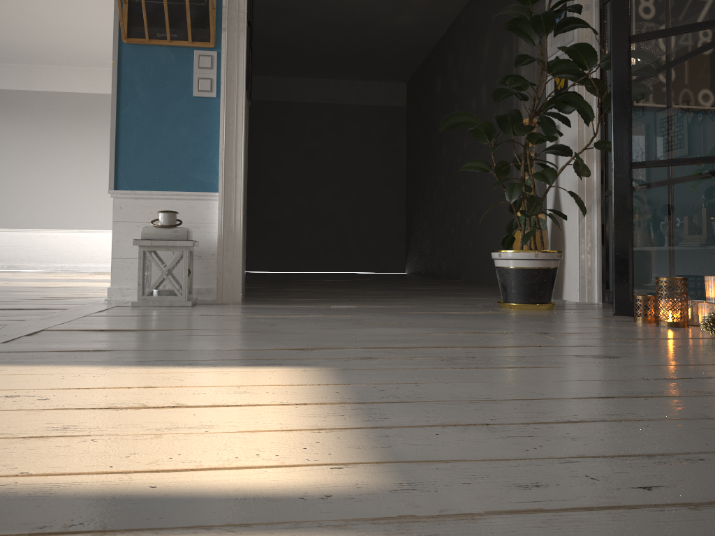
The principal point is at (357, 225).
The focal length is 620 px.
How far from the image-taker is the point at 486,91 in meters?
6.02

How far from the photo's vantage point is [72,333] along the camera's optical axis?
2004mm

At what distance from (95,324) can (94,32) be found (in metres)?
6.52

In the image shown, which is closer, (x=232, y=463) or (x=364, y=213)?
(x=232, y=463)

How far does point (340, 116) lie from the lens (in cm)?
961

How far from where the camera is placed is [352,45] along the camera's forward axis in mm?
8037

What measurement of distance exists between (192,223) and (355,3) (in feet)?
13.8

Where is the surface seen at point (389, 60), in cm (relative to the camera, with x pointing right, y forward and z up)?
(44, 865, 232)

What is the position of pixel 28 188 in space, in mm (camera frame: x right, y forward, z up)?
(-4769, 8950, 547)

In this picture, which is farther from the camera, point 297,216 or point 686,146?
point 297,216

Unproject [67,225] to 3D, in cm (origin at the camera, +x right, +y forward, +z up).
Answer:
(-422, 900, 1)

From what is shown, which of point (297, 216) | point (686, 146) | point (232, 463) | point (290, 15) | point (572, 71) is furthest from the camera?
point (297, 216)

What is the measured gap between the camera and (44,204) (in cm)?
897

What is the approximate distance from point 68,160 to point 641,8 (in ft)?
27.5

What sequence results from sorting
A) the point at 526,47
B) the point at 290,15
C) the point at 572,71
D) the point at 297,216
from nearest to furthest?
the point at 572,71 → the point at 526,47 → the point at 290,15 → the point at 297,216

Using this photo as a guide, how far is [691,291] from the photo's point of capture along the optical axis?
2507mm

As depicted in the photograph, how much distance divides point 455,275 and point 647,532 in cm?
641

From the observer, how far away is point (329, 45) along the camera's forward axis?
8.07 meters

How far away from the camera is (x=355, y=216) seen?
957 centimetres

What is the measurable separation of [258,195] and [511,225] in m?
6.45

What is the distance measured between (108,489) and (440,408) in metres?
0.56

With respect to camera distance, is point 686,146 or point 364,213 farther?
point 364,213

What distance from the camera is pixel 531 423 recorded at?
0.96m
